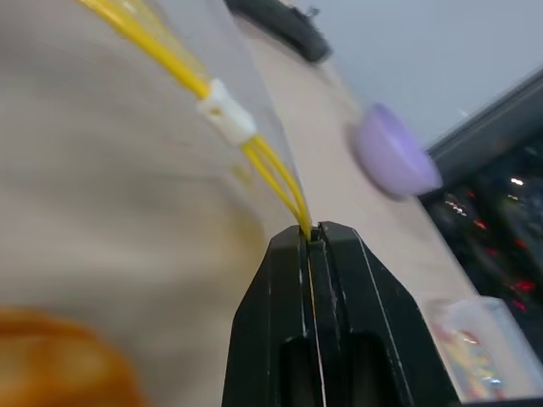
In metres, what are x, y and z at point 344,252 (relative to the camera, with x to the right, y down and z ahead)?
(0.015, 0.010, 0.076)

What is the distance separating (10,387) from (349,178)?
350mm

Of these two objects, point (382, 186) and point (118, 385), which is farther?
point (382, 186)

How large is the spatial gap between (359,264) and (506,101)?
674 millimetres

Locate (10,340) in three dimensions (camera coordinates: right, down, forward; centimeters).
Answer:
(-7.4, 3.9, 10.6)

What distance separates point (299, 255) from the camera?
0.259 ft

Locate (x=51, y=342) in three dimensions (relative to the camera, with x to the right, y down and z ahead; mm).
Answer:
(-66, 42, 112)

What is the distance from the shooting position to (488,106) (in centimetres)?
63.1

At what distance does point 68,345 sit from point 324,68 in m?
0.547

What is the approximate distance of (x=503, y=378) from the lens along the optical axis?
390mm

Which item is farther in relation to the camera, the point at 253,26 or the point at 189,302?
the point at 253,26

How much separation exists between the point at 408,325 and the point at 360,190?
0.357 metres

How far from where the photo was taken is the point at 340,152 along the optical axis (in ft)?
1.397

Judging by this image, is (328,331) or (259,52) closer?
(328,331)

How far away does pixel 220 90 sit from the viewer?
72 mm

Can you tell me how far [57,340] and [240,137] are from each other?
89 millimetres

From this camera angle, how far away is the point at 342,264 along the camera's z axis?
0.238ft

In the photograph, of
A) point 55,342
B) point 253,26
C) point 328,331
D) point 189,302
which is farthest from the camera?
point 253,26

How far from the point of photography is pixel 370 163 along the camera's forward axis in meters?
0.416

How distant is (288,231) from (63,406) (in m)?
0.083

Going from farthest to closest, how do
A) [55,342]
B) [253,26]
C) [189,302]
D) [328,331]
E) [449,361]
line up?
1. [253,26]
2. [449,361]
3. [189,302]
4. [55,342]
5. [328,331]

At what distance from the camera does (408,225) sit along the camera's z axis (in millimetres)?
471

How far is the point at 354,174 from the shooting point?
0.422 m
